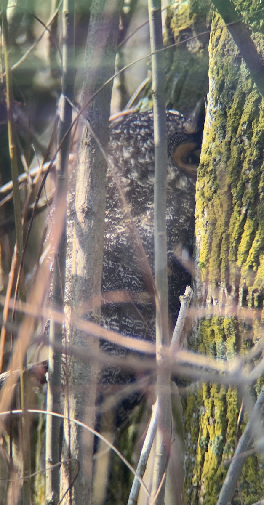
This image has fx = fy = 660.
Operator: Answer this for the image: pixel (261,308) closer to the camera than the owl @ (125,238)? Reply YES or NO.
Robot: YES
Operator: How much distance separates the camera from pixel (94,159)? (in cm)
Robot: 52.8 cm
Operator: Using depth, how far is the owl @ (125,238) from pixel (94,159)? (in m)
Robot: 0.144 m
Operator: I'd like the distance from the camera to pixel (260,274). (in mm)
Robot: 516 mm
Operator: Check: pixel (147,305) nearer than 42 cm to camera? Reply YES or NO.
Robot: NO
